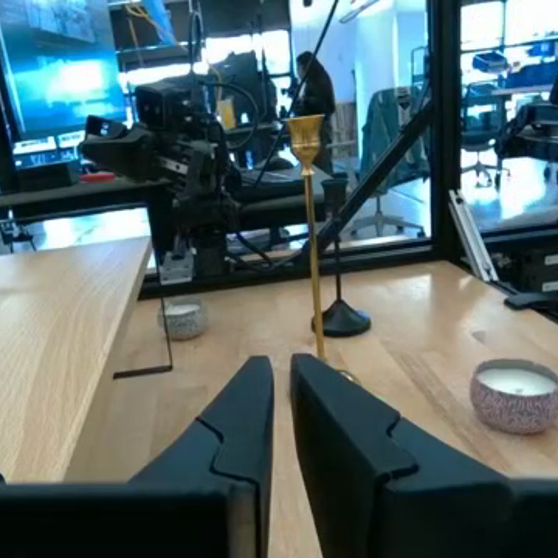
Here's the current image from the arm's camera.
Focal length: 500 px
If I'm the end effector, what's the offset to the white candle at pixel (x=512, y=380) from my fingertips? That's 8.2 inches right, 5.8 inches down and 9.6 inches forward.
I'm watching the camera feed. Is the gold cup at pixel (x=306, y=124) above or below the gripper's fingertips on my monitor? In the shot, the gold cup at pixel (x=306, y=124) is above the gripper's fingertips.
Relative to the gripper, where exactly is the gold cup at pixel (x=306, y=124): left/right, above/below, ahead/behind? Should be 1.9 inches right, 1.5 inches up and 11.9 inches forward.
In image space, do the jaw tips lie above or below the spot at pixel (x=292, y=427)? The jaw tips appear above the spot at pixel (x=292, y=427) in the image.
